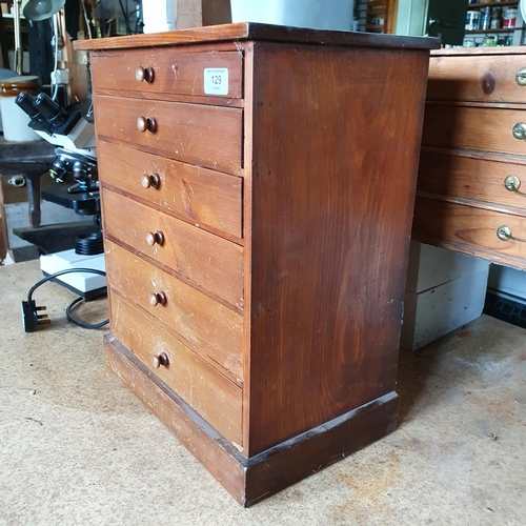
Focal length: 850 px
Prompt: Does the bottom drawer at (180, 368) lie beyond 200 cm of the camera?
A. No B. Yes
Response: A. No

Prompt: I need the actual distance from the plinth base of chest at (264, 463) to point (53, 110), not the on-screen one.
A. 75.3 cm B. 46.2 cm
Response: A. 75.3 cm

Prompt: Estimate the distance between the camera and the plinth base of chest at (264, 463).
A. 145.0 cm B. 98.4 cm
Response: B. 98.4 cm

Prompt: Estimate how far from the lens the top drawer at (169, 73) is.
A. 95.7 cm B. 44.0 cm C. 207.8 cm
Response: A. 95.7 cm

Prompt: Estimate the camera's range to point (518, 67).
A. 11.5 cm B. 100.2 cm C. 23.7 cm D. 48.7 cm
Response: B. 100.2 cm

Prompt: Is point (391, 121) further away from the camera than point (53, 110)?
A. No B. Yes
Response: A. No

